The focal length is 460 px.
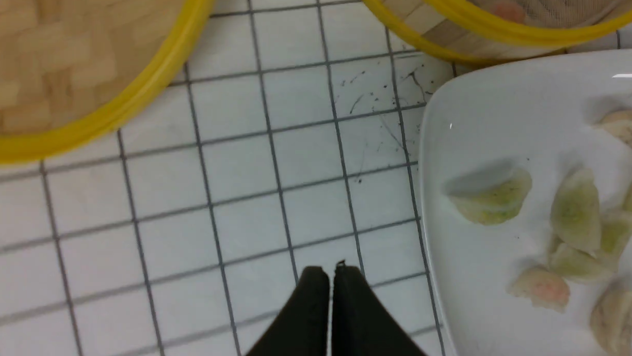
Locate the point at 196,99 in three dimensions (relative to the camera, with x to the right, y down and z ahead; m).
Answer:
(-0.079, -0.052, 0.311)

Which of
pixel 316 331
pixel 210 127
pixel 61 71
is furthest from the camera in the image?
pixel 210 127

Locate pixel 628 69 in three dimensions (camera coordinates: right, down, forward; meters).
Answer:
(0.240, -0.083, 0.357)

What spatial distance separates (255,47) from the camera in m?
0.319

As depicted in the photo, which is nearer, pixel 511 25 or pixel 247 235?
pixel 511 25

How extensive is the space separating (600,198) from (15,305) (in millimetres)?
416

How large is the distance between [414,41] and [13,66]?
25.4 cm

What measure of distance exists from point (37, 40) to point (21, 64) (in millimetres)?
17

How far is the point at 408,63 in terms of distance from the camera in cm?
34.0

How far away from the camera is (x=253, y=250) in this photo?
316 mm

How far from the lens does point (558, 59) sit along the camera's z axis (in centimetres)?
34.0

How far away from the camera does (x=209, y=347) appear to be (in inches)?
12.17

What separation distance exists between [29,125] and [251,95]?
0.132 metres

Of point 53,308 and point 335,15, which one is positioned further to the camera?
point 335,15

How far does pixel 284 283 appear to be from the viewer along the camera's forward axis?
319mm

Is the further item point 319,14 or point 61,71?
point 319,14

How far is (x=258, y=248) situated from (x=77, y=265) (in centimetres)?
11.3

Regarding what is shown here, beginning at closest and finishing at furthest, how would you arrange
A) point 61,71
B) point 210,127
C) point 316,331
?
point 316,331
point 61,71
point 210,127

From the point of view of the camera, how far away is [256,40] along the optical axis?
1.049ft

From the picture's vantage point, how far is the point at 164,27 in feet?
0.853

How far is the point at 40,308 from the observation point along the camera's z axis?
0.954 feet

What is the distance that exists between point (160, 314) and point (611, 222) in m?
0.331

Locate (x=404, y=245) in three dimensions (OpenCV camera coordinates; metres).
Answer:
(0.064, 0.049, 0.336)
